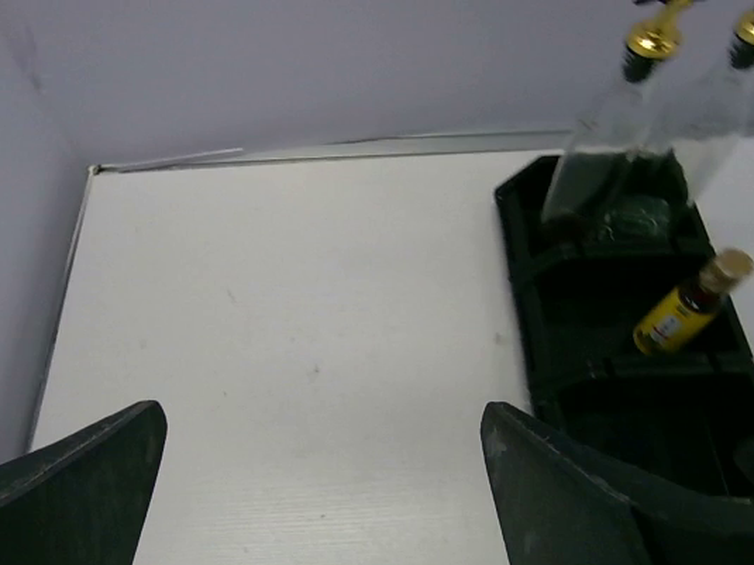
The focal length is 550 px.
How far do I shift left or right to line up with the tall bottle seen at (610, 130)?
Answer:
It's 215 millimetres right.
Estimate how far the gold pourer seen at (654, 38) sits to the left or right of the gripper tips.
Answer:
Approximately 217 millimetres right.
After going 700 millimetres forward, am I still short of the gold pourer seen at (654, 38)? (Y/N)
Answer:
N
